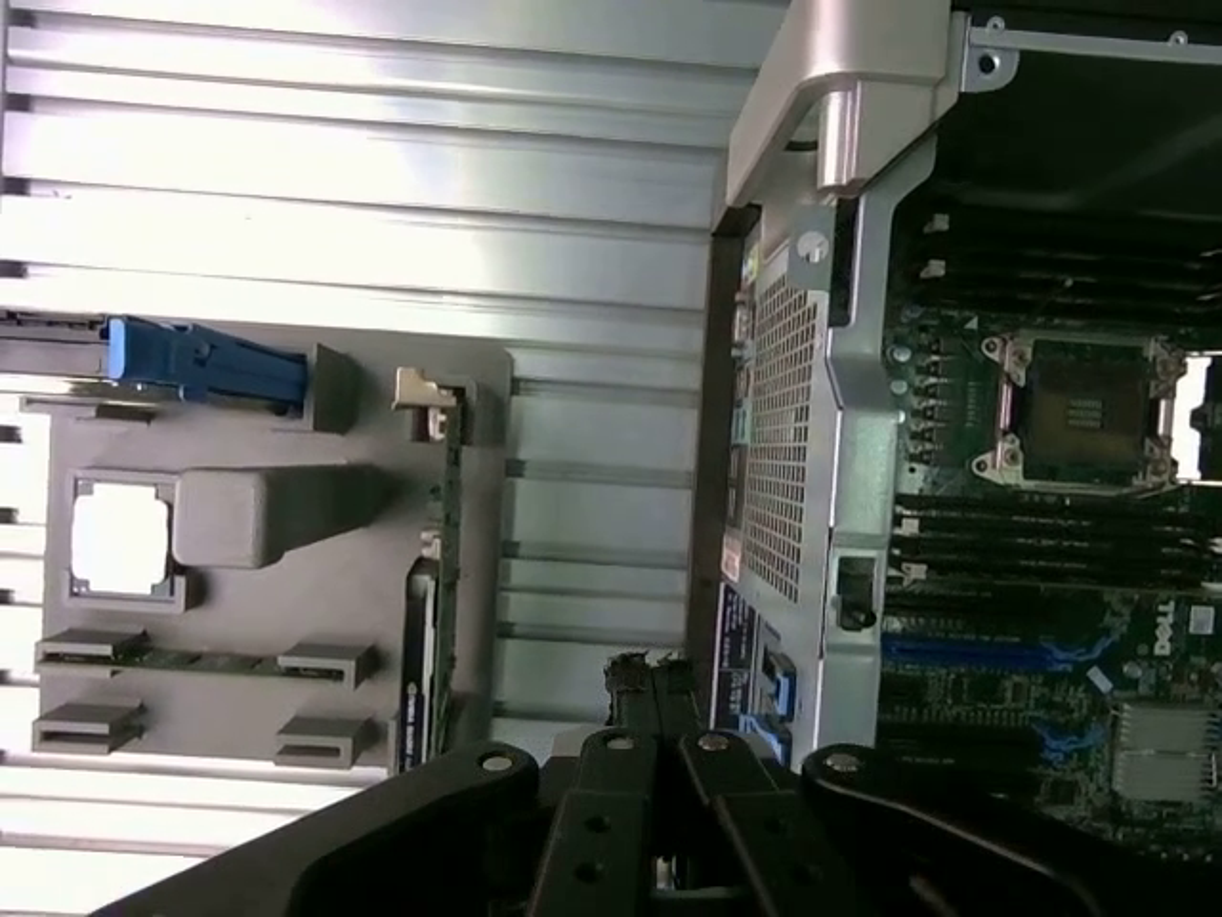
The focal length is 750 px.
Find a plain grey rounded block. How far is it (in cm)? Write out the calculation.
Pixel: (239, 516)
Edges: (279, 466), (281, 556)
Span in pixels = √((281 - 279)² + (556 - 466)²) = 90 px
Physical span ≈ 2.8 cm
Distance = focal length · physical span / span in pixels = 750 · 2.8 / 90 = 23.3 cm
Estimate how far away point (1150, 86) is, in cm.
21.7
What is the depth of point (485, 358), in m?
0.36
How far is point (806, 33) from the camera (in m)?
0.21
